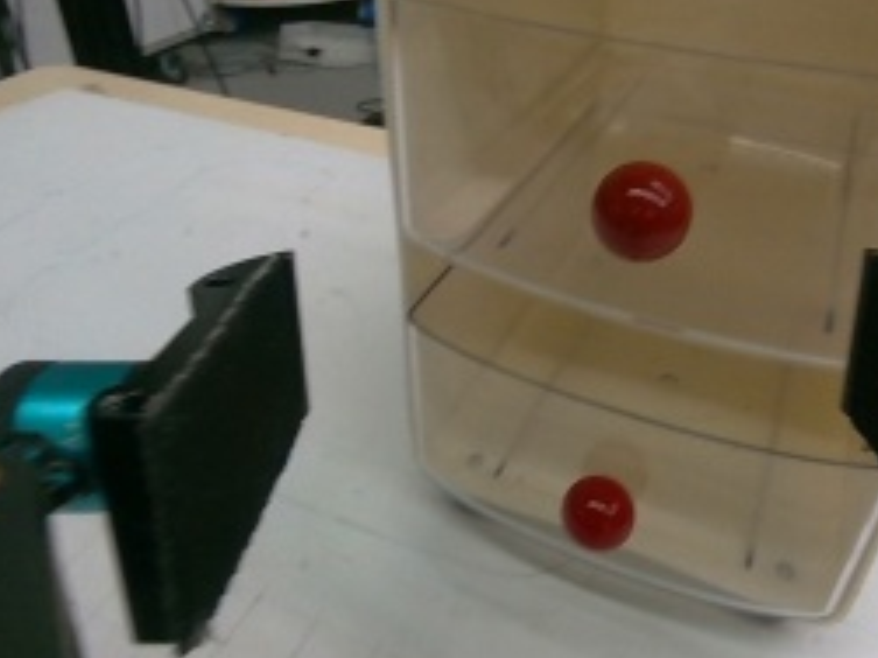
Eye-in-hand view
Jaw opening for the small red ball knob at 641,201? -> 0.7 inches
